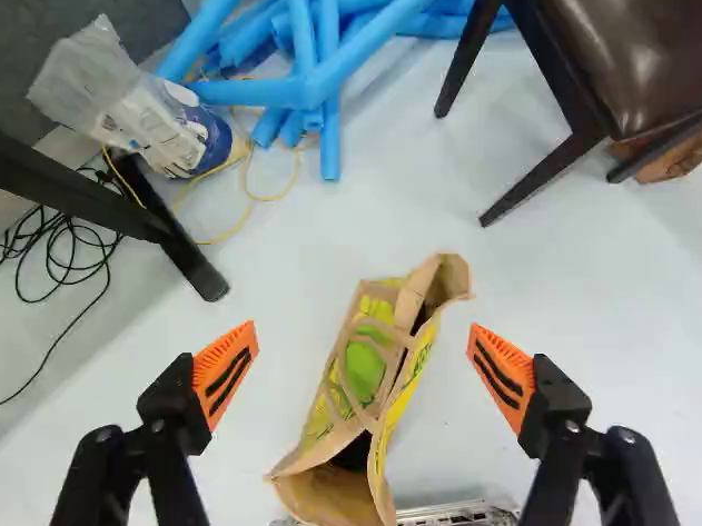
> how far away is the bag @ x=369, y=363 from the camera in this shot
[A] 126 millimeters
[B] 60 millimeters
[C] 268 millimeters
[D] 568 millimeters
D
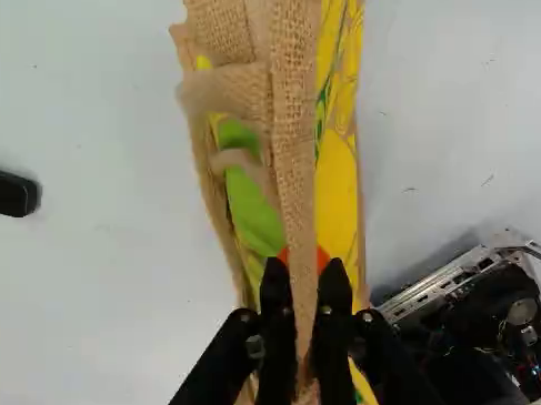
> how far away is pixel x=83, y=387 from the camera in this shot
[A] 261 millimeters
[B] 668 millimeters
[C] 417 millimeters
B
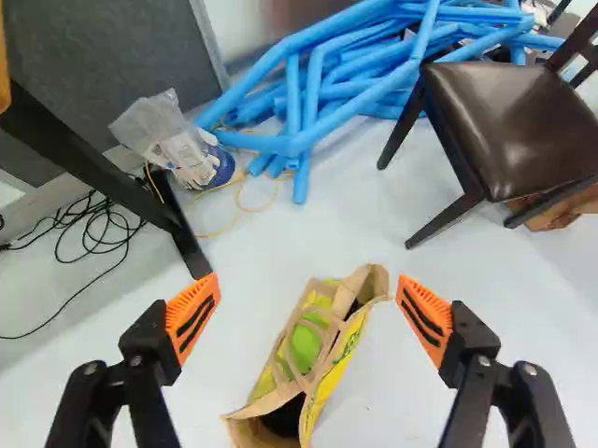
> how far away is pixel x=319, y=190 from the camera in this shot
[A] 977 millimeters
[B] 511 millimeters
A
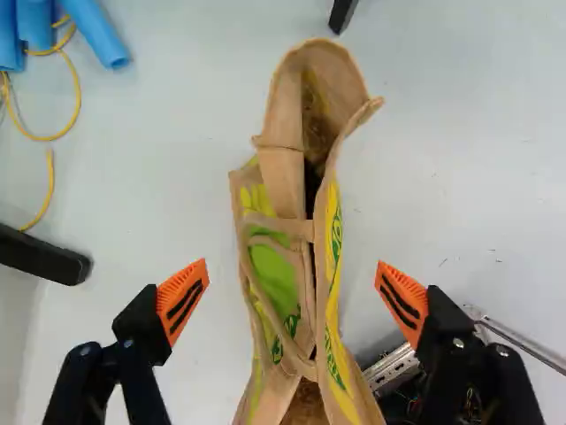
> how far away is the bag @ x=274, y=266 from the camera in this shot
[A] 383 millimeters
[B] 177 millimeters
A
